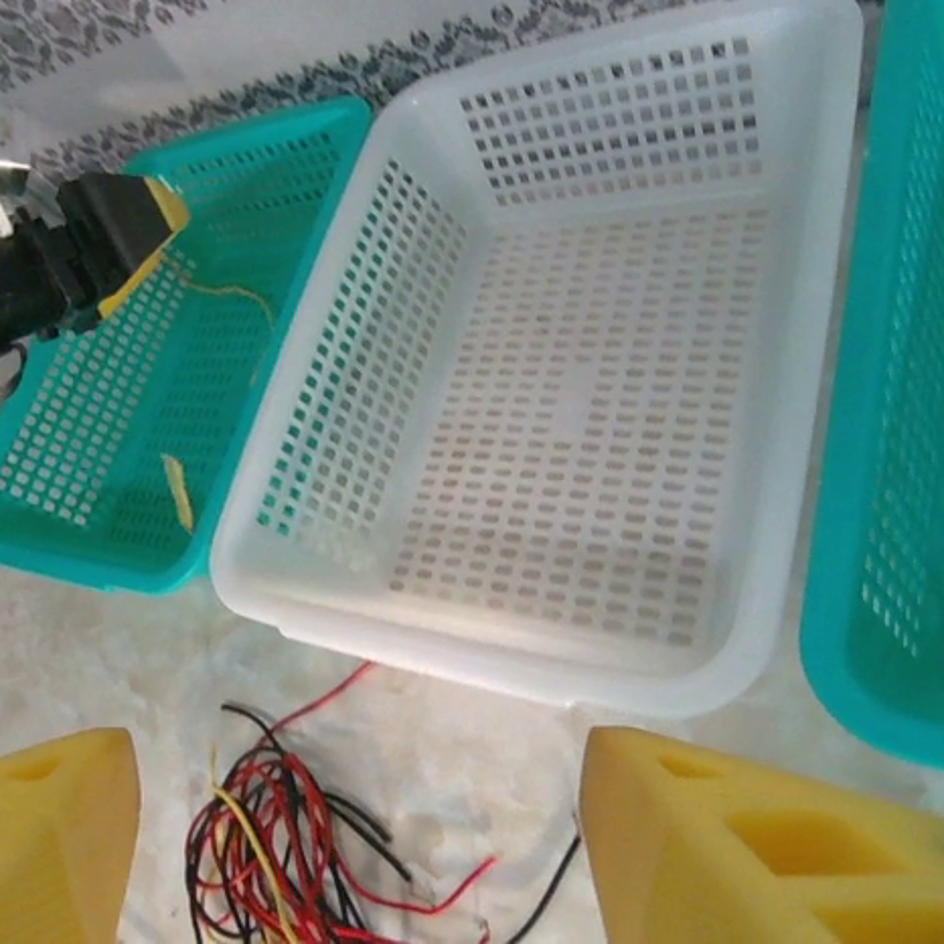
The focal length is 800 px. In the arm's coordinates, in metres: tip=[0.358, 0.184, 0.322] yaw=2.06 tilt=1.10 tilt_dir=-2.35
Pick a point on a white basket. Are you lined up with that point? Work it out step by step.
White basket: pixel (519, 479)
Spot straight below the gripper: (754, 904)
Error right in the image ≈ -0.068 m
Error up in the image ≈ 0.215 m
Image right, in the arm's axes = (cos(yaw), sin(yaw)) = (cos(2.06), sin(2.06)) = (-0.470, 0.883)
Image up, in the arm's axes = (-sin(yaw), cos(yaw)) = (-0.883, -0.470)
Move = error right × image right + error up × image up = -0.068 × (-0.470, 0.883) + 0.215 × (-0.883, -0.470) = (-0.158, -0.161) m
Goal = tip + move = (0.358, 0.184) + (-0.158, -0.161) = (0.200, 0.023) m
Distance to move = √((-0.158)² + (-0.161)²) = 0.226 m
Lined up (within 0.02 m)? 0.226 ≥ 0.02, so no
